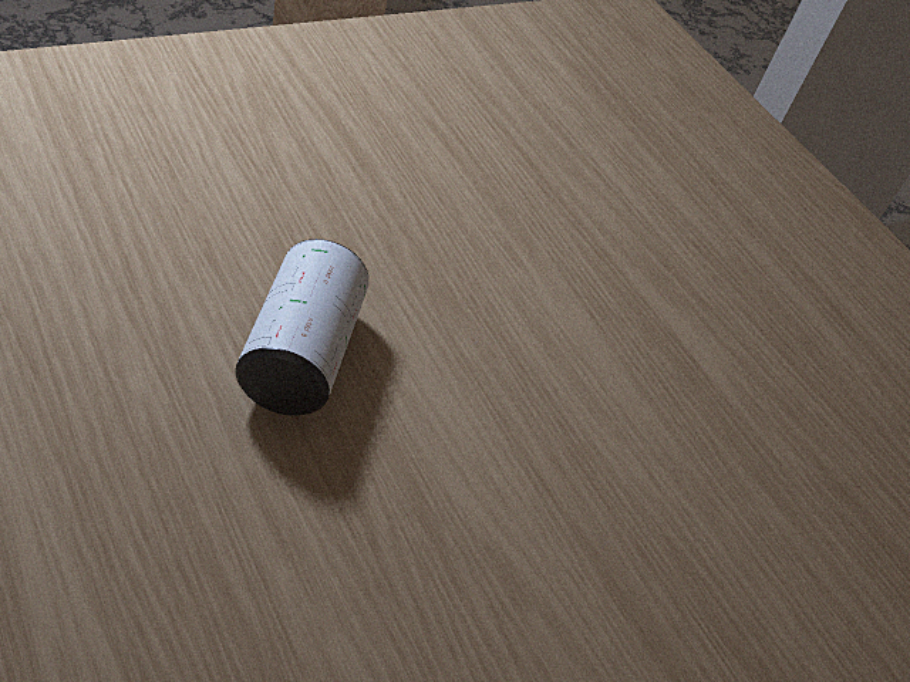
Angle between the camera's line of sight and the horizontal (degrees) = 46
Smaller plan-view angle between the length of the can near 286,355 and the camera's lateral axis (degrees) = 79
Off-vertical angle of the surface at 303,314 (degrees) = 88
